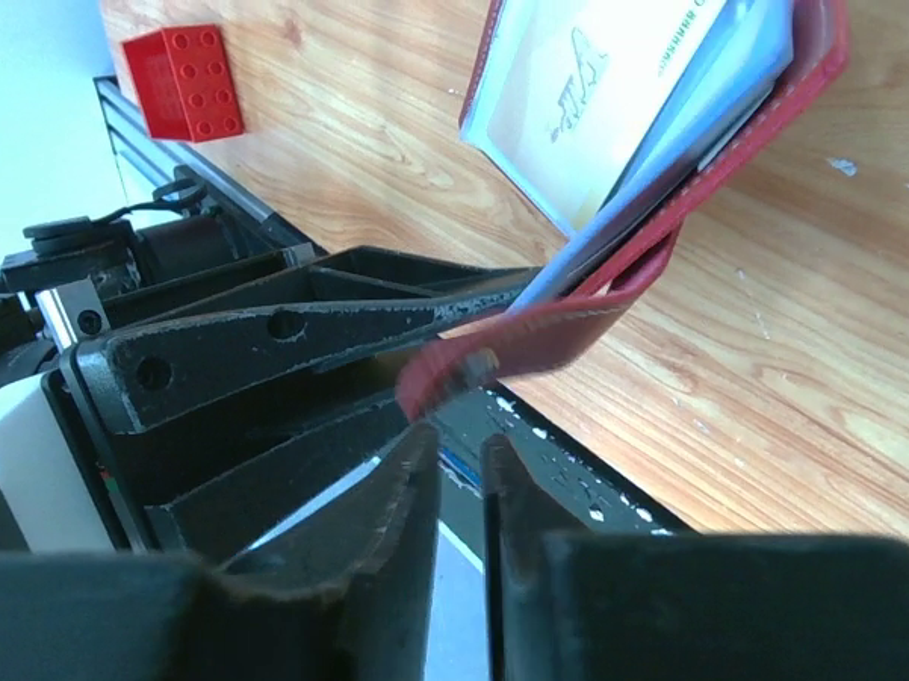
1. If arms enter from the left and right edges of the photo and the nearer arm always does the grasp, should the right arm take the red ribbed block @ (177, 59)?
no
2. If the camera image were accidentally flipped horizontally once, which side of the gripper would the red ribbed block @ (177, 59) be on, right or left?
right
